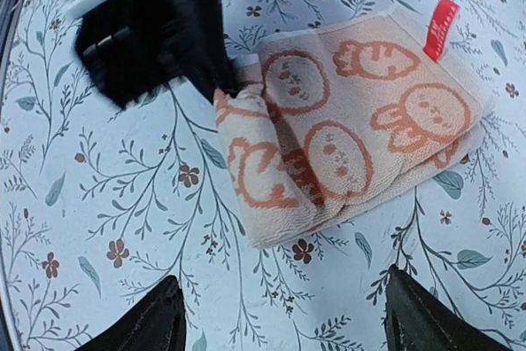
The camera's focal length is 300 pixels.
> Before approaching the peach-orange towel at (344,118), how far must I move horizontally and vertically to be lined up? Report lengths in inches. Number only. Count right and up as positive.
(+1.6, +0.6)
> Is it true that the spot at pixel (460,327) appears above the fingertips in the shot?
no
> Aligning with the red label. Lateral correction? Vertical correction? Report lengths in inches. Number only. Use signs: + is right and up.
(+4.2, +3.5)
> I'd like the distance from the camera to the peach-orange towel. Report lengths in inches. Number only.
7.6
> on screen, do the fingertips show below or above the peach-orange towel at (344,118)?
below
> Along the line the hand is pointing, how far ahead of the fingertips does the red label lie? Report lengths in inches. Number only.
4.8
